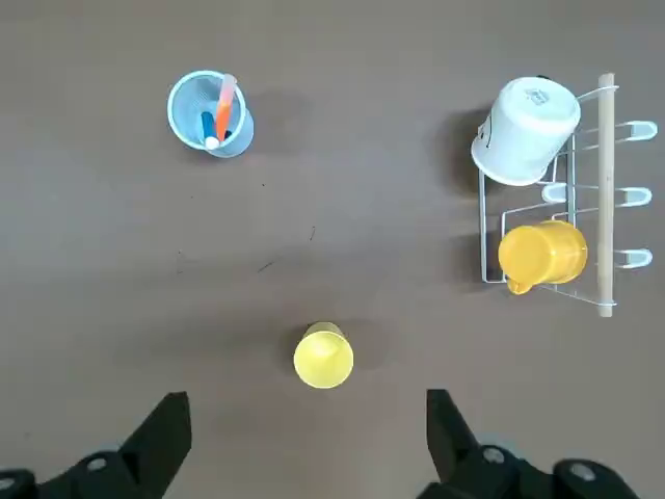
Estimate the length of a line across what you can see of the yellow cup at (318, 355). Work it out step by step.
Actual size ~ 7.7 cm
Opposite edges: (293, 355), (353, 355)
Apparent size = 353 - 293 = 60 px
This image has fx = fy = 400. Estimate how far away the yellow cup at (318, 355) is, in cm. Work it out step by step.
Distance = focal length * actual size / apparent size = 400 * 7.7 / 60 = 51.3 cm
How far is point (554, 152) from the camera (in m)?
0.44
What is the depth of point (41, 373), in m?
0.59
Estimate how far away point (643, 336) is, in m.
0.60
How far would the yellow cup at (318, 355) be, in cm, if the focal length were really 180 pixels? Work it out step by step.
Distance = focal length * actual size / apparent size = 180 * 7.7 / 60 = 23.1 cm
